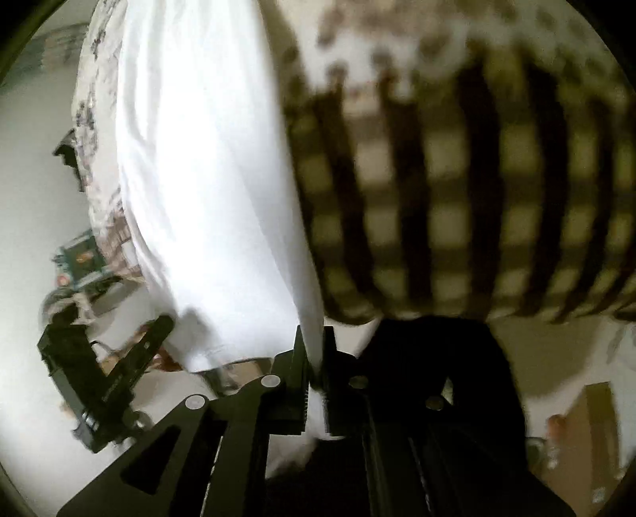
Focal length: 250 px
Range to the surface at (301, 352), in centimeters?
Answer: Around 9.5 centimeters.
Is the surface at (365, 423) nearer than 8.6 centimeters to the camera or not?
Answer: yes
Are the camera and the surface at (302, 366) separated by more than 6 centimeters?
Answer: yes
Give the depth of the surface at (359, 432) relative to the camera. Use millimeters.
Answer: Roughly 64 millimeters from the viewpoint.
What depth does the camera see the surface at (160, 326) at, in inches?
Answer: It's 9.0 inches away.
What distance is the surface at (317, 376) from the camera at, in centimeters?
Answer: Around 9.2 centimeters.
